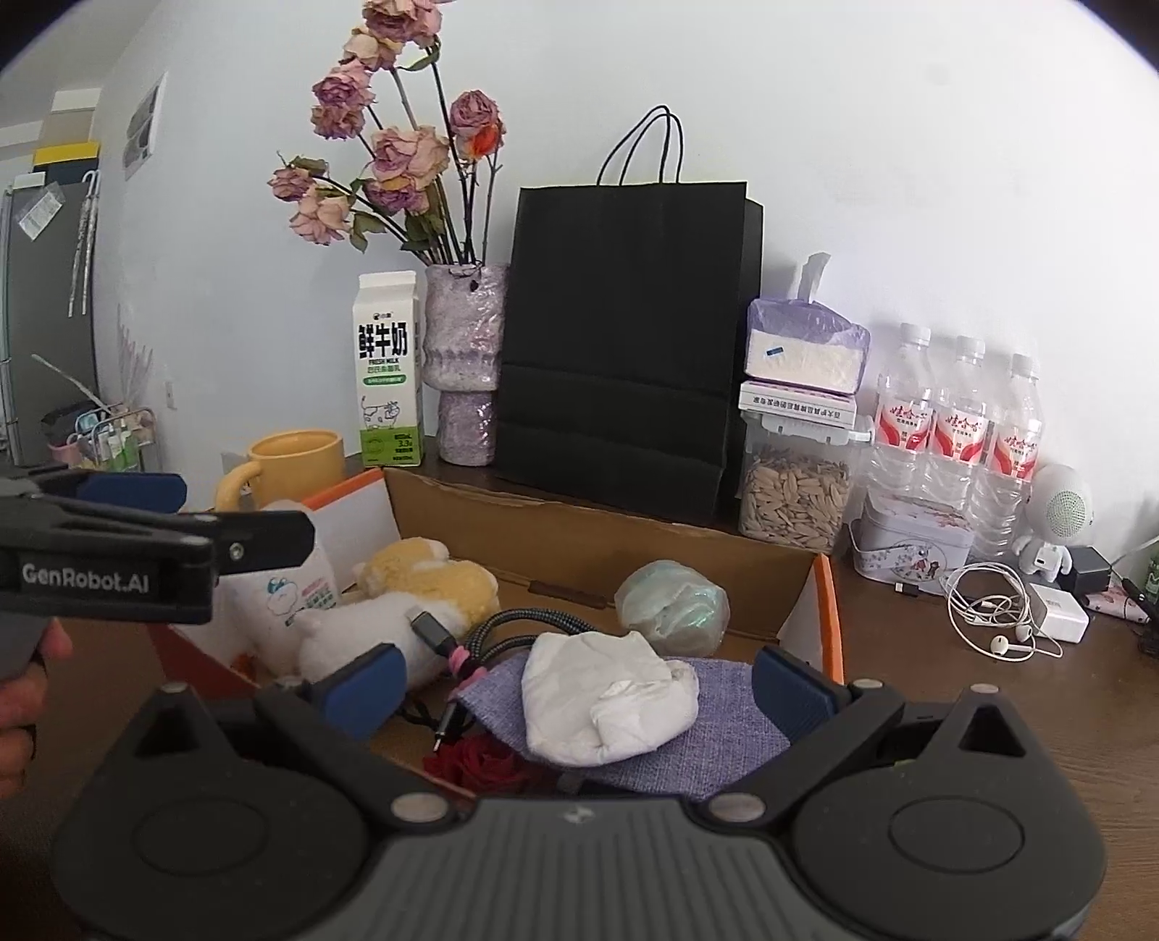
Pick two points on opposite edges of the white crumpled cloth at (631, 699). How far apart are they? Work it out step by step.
Actual size: about 7.2 cm
Opposite edges: (521, 699), (697, 699)
Apparent size = 697 - 521 = 176 px
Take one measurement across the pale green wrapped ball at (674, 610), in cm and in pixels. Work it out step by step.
Actual size: about 6.5 cm
Opposite edges: (627, 578), (721, 641)
Apparent size = sqrt((721 - 627)^2 + (641 - 578)^2) = 113 px
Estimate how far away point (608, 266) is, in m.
0.476
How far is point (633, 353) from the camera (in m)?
0.489
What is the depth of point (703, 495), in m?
0.495
